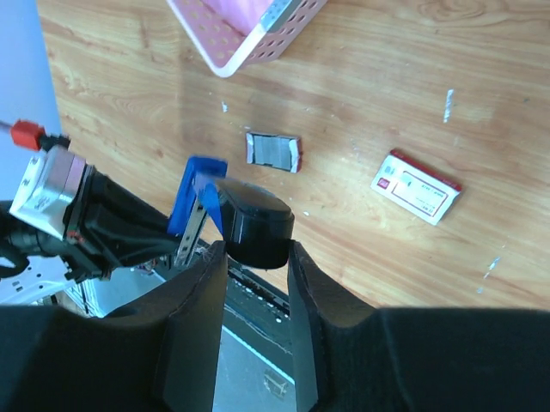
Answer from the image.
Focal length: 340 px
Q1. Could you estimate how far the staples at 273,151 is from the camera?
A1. Depth: 15.1 inches.

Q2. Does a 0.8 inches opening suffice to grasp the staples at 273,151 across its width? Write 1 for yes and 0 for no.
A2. 0

